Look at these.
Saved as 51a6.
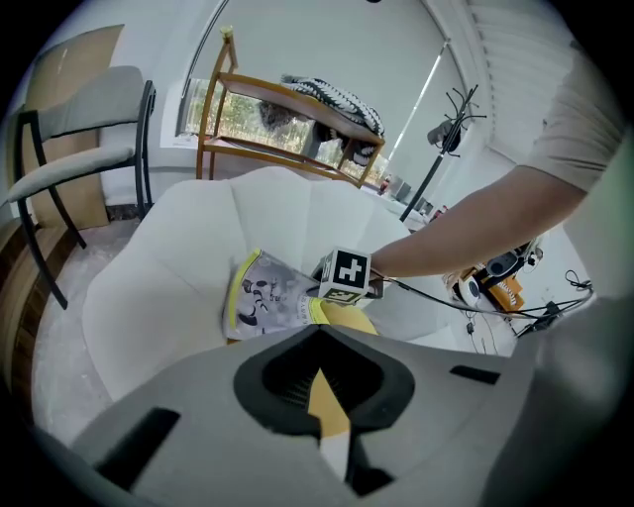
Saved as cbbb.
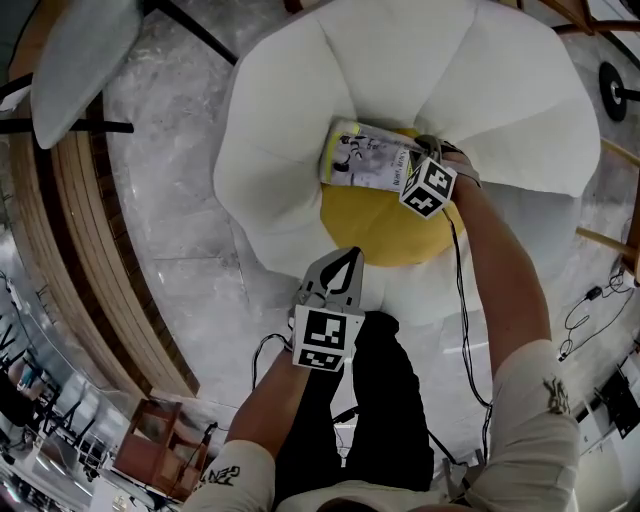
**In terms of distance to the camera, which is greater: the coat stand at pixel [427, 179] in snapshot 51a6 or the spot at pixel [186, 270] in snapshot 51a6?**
The coat stand at pixel [427, 179] in snapshot 51a6

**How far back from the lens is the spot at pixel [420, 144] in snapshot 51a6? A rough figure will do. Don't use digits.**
Fifty inches

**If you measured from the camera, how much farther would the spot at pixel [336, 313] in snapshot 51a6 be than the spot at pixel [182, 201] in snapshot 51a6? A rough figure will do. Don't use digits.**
Eight inches

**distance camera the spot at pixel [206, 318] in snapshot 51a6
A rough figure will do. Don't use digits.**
Eight inches

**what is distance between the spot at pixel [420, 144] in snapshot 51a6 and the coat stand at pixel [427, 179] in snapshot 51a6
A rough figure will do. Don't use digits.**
Thirty inches

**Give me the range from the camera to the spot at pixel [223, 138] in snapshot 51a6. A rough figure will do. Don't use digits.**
Twenty inches

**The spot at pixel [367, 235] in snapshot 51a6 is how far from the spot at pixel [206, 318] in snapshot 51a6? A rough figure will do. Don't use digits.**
Twenty inches

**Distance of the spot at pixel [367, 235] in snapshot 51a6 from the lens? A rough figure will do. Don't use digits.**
Twenty inches

